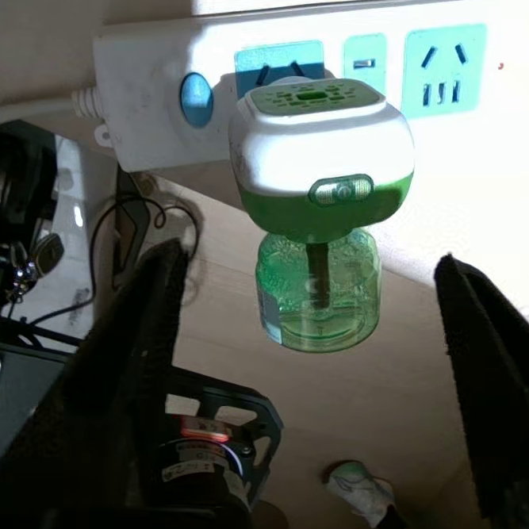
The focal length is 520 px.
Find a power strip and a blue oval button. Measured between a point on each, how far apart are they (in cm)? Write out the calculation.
Power strip: at (155, 119), depth ≈ 20.1 cm
Blue oval button: at (195, 100), depth ≈ 19.7 cm
Difference in the image plane ≈ 1.7 cm
Depth difference = 20.1 - 19.7 = 0.4 cm
Distance = √(difference in the image plane² + depth difference²) = √(1.7² + 0.4²) = 1.7 cm
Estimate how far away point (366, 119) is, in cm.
13.7
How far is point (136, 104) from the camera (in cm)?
19.7
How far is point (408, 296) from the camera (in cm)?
128.2
